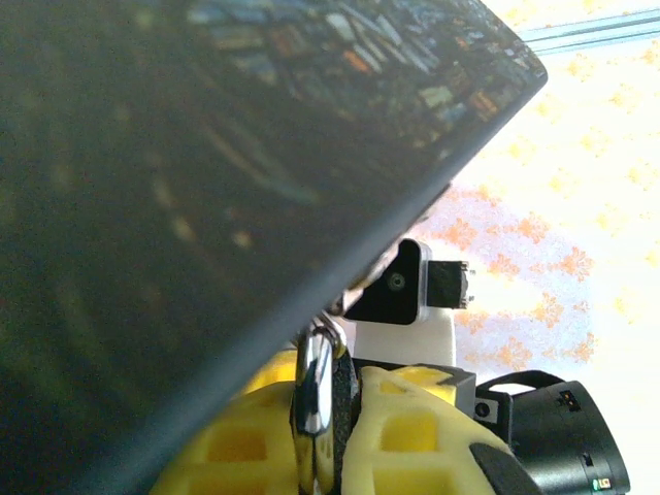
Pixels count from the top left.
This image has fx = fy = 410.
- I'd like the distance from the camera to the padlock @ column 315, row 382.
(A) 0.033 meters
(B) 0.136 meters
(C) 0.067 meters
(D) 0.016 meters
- C
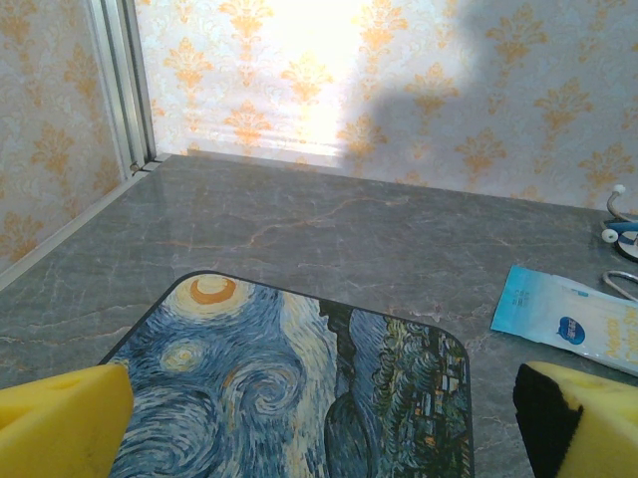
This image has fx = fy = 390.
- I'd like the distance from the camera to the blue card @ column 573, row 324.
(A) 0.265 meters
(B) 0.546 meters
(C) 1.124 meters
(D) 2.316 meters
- A
